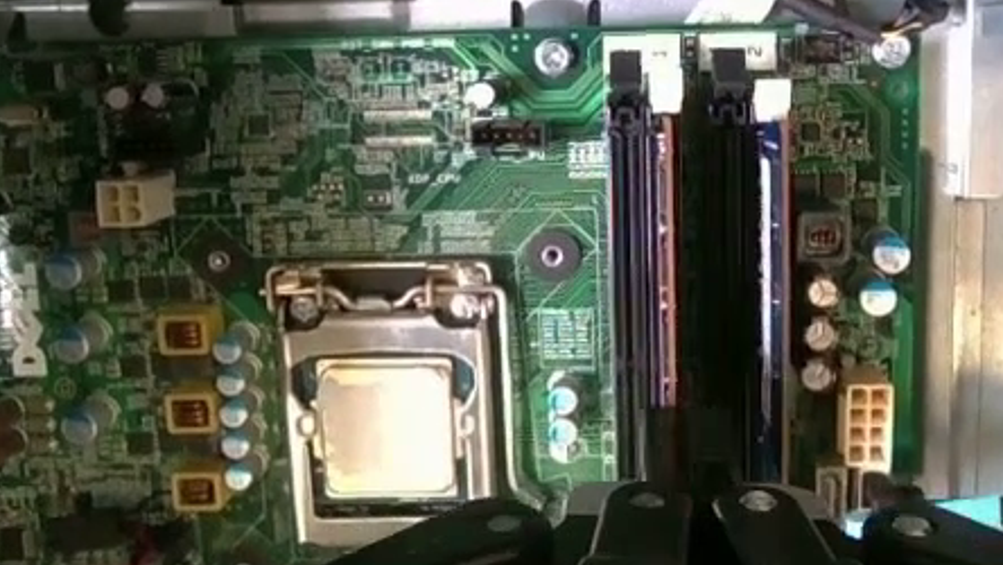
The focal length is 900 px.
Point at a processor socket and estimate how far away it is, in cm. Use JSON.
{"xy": [396, 405], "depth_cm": 19.8}
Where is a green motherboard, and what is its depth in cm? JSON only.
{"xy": [141, 229], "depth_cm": 19.8}
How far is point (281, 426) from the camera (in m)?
0.20
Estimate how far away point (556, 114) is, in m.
0.19
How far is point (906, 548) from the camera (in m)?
0.10
